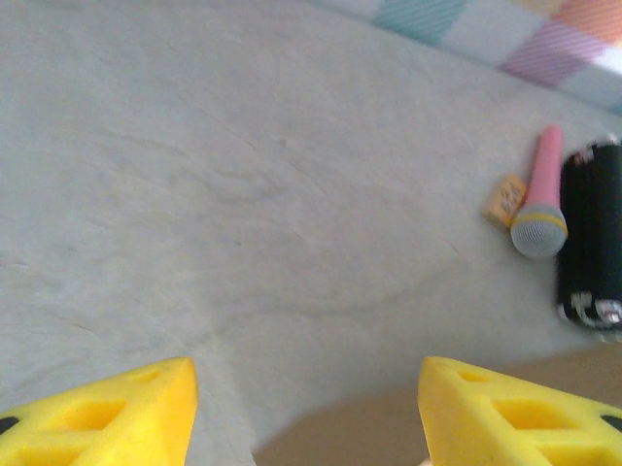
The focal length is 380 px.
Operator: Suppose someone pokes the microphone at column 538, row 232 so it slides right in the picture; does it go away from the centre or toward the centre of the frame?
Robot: away from the centre
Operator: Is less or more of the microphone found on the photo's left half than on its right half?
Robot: less
